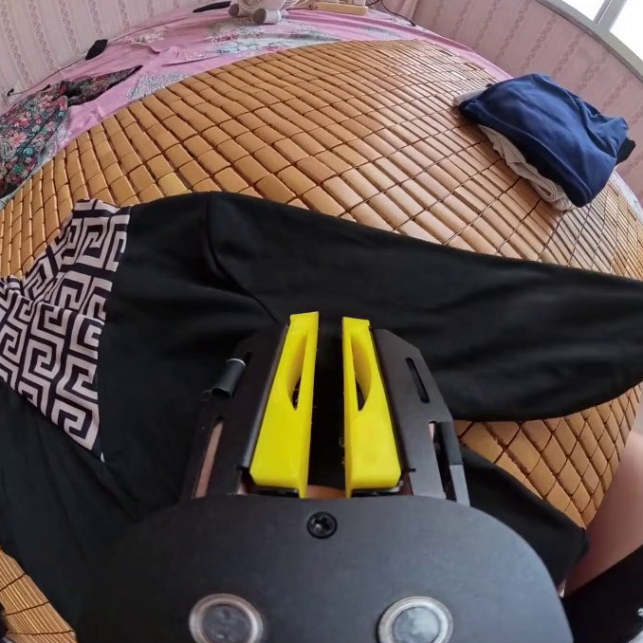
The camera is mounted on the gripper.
Could you check which is nearer to the camera, the black long sleeve shirt near (255, 279) or the bamboo mat near (302, 128)?
Answer:
Looks like the black long sleeve shirt.
Could you check which is nearer to the camera, point (215, 263) or point (415, 204)?
Answer:
Looks like point (215, 263).
Could you check which is nearer to the camera, point (449, 206) or point (182, 362)?
Answer:
Looks like point (182, 362).
Camera-to-point (182, 243) range in millimetres? Roughly is fine.
Answer:
Approximately 217 millimetres.
What is the depth value of point (142, 257) in millimetres? Roughly is fine.
Answer:
It's about 211 millimetres away.
From the camera, how far is point (410, 297) in millimetres? Roughly is fine.
Answer:
About 219 millimetres.
